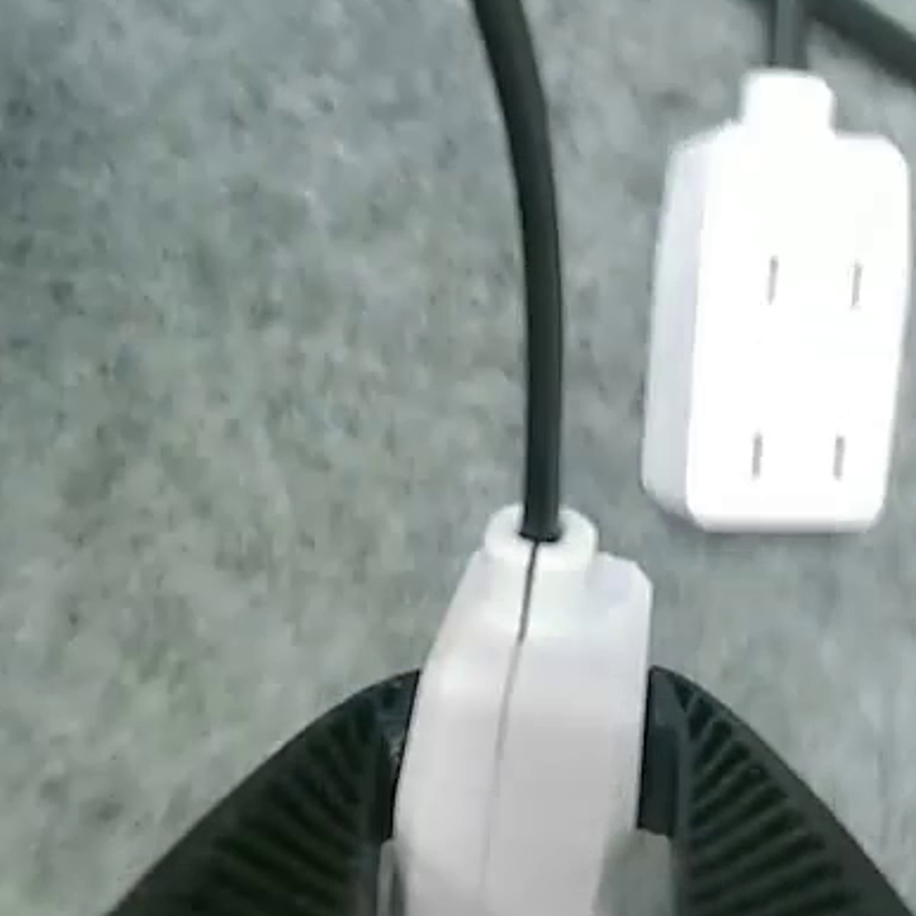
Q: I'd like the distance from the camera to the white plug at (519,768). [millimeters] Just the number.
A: 114
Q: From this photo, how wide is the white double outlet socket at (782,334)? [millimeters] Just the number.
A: 34
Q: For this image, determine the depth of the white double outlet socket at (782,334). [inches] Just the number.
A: 5.4
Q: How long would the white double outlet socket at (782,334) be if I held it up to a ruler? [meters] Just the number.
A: 0.059
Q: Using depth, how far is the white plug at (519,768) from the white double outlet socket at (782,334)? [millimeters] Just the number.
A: 65
